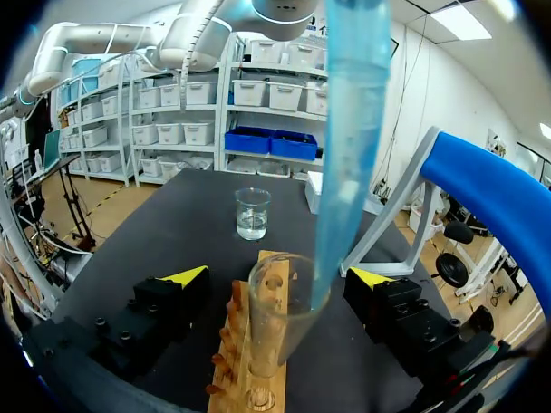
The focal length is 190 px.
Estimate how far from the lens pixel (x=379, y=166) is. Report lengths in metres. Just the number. 2.21
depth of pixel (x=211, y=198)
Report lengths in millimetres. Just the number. 480
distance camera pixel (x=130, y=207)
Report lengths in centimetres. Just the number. 161
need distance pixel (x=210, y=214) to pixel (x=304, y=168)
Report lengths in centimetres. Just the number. 192
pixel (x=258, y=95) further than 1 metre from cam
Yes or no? Yes.
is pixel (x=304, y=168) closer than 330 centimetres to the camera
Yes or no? Yes.
